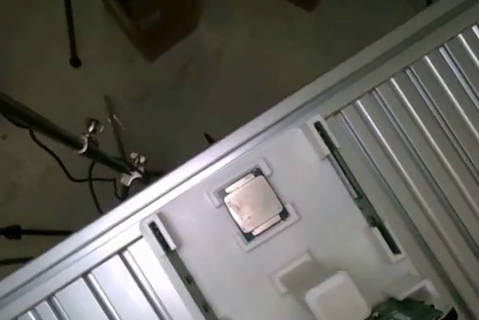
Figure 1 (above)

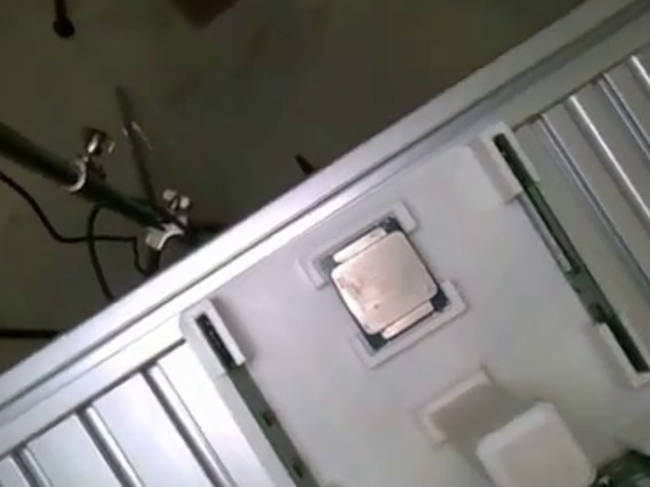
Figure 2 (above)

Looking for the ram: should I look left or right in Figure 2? right
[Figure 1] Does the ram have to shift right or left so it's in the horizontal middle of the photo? left
